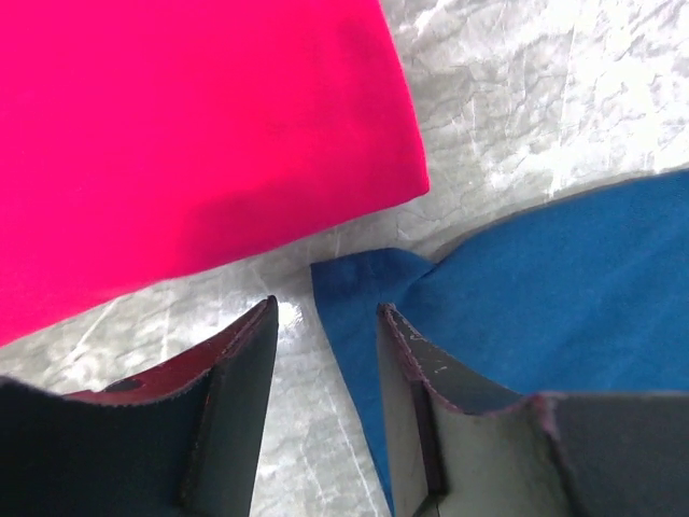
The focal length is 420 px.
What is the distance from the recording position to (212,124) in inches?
4.57

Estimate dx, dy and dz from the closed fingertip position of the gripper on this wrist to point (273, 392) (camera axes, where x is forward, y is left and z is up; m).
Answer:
(0.046, 0.026, -0.043)

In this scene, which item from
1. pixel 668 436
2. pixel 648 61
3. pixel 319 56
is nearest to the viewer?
pixel 668 436

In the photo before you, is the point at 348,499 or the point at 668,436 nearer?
the point at 668,436

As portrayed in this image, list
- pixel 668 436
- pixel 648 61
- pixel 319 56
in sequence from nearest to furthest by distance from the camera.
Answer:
1. pixel 668 436
2. pixel 319 56
3. pixel 648 61

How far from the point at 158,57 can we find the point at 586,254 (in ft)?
0.588

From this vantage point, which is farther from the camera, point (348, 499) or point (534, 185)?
point (348, 499)

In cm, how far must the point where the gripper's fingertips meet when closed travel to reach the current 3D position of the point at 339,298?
3.2

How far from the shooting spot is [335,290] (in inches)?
7.09

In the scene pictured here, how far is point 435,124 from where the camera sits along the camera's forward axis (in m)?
0.166

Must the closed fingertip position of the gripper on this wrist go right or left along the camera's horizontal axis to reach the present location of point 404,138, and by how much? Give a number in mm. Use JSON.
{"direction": "right", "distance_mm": 23}

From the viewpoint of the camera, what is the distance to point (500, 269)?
18.2 centimetres

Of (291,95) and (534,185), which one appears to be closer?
(291,95)

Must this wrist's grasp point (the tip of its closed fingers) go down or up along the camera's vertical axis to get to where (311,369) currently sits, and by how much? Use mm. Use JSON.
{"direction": "down", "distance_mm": 32}

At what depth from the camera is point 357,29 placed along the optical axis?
0.110m

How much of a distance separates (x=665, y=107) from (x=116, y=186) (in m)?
0.208

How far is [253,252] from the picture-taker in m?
0.137

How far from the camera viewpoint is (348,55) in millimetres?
112

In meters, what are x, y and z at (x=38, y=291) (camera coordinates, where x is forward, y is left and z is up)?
(0.130, 0.095, -0.009)

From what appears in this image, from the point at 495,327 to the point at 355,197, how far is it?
104mm

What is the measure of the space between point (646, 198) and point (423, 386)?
0.530ft

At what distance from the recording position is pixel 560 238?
18.0cm

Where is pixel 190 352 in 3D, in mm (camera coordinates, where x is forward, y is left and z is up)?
(95, 35, -21)

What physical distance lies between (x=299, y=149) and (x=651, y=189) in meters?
0.156

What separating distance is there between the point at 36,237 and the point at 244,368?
0.079 m

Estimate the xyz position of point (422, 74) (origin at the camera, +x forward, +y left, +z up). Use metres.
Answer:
(0.160, -0.030, 0.071)

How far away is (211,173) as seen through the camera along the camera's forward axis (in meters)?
0.120
